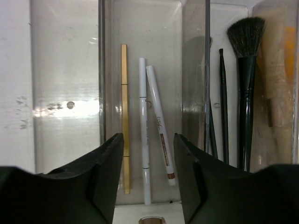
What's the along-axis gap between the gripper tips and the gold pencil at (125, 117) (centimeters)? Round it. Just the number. 4
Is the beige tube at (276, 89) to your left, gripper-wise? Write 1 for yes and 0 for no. 0
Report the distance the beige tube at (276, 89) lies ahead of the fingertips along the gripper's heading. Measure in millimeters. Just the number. 52
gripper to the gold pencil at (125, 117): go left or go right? left
